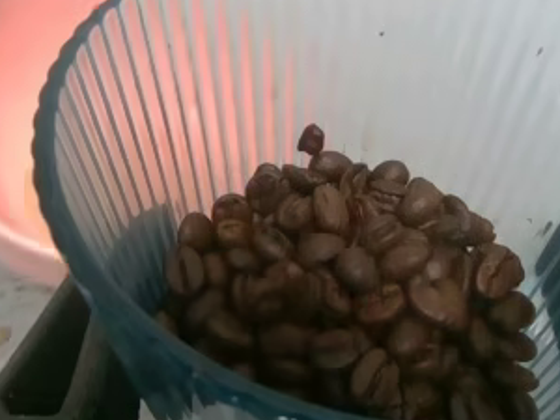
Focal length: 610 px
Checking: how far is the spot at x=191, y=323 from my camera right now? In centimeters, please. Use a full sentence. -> The depth of the spot at x=191, y=323 is 10.9cm.
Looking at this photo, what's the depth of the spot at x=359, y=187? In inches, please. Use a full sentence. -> The spot at x=359, y=187 lies at roughly 4.9in from the camera.
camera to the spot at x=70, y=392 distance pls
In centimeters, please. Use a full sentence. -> The spot at x=70, y=392 sits 8.0cm from the camera.
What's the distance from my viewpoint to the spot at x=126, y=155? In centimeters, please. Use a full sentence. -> The spot at x=126, y=155 lies at roughly 10.7cm from the camera.
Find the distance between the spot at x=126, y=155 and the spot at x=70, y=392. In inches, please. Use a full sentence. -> The straight-line distance between the spot at x=126, y=155 and the spot at x=70, y=392 is 1.7in.
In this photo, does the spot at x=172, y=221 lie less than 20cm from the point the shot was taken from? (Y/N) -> Y
